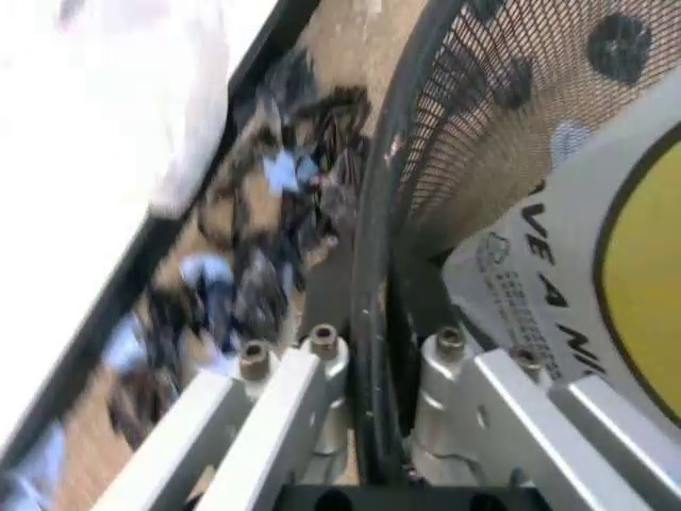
**Find the distance between the spot at (x=118, y=341) and the camera. In inches, please. Leave out the unit.**
15

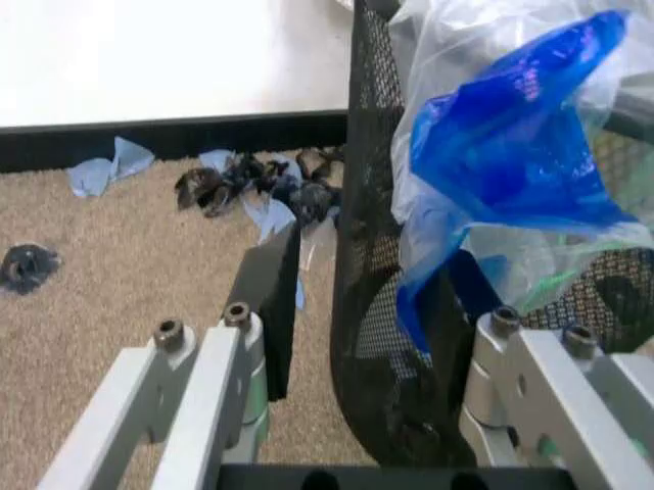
**Find the distance between the spot at (x=96, y=78) and the camera. In inches, please. Leave out the unit.**
16

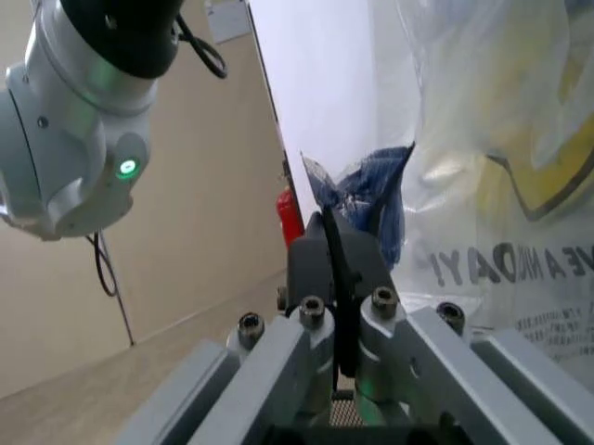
**Find the distance between the spot at (x=175, y=155) and the camera. In inches, please. Leave out the unit.**
84

